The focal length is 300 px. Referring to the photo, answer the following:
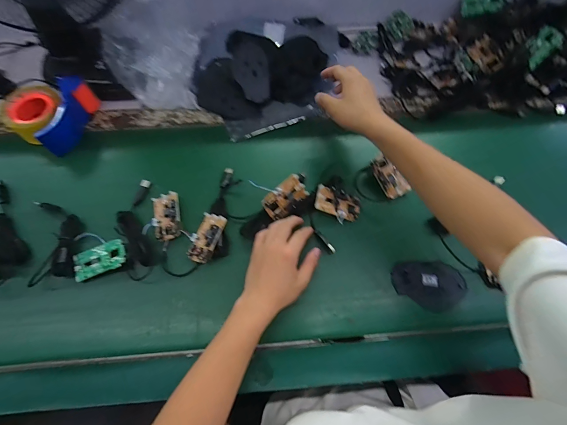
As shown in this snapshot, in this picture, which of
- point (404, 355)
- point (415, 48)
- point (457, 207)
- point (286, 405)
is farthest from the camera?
point (415, 48)

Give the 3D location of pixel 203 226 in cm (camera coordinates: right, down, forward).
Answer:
(-13.2, 2.3, 50.3)

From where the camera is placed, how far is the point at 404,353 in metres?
0.437

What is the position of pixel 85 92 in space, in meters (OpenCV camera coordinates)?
(-0.384, -0.234, 0.588)

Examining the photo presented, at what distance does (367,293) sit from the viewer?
1.543 feet

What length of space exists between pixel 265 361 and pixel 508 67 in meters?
0.747

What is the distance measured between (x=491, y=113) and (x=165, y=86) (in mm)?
668

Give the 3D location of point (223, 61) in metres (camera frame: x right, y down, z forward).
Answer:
(-0.123, -0.307, 0.617)

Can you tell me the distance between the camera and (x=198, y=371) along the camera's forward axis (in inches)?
15.19

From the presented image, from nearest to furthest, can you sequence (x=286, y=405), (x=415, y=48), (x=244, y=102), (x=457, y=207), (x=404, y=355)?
(x=457, y=207) < (x=404, y=355) < (x=286, y=405) < (x=244, y=102) < (x=415, y=48)

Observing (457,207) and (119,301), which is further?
(119,301)

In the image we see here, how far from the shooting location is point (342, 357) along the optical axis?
17.18 inches

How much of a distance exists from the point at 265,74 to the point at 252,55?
44 mm

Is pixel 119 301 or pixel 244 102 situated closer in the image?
pixel 119 301

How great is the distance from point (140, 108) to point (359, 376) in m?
0.635

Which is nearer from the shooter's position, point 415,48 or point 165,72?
point 165,72

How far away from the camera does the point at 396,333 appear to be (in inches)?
17.56

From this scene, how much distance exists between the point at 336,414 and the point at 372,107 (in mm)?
429

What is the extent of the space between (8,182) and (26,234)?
0.125m

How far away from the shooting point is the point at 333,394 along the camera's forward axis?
50.6cm

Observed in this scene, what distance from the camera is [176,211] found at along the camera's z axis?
0.503m

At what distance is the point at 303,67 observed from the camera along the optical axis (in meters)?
0.625

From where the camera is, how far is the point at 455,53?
0.661 metres
